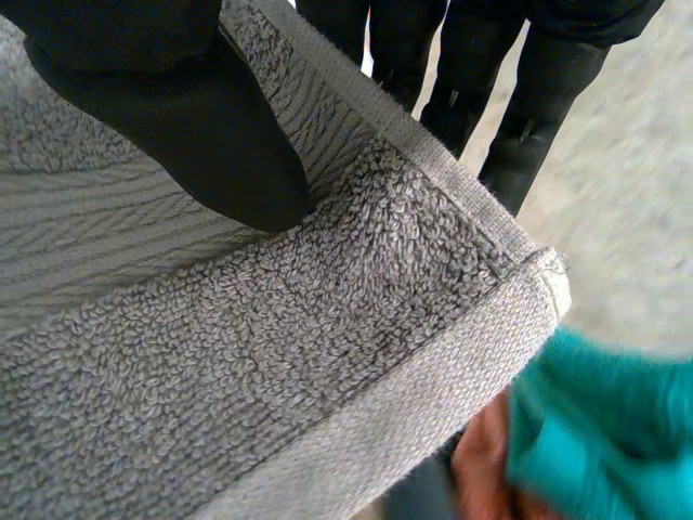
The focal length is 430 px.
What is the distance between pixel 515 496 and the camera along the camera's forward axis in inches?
7.28

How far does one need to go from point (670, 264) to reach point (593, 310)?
9.3 centimetres

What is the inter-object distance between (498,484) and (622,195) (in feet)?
1.419

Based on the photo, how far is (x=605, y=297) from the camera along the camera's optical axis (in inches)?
19.88

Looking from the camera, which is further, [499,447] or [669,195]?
[669,195]

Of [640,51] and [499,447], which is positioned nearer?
[499,447]

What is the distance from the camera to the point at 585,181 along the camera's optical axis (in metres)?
0.507

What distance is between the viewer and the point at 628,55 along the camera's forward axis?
1.569 ft

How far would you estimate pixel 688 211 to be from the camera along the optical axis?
1.518 feet

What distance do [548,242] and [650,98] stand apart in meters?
0.190

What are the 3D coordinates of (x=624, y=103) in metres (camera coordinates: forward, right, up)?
(0.483, 0.322, 0.175)

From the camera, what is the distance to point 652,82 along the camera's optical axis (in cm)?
47.0

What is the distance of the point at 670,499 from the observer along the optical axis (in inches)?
5.33

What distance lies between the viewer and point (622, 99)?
1.587ft

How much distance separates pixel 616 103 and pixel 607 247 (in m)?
0.166

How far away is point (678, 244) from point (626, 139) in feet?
0.429

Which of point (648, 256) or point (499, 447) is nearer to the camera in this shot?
point (499, 447)

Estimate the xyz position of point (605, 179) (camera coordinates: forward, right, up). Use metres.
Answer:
(0.497, 0.309, 0.091)

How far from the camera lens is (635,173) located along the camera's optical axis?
0.483 meters

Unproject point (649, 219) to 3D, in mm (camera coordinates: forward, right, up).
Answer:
(480, 348, 42)

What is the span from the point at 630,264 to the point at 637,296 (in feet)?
0.122
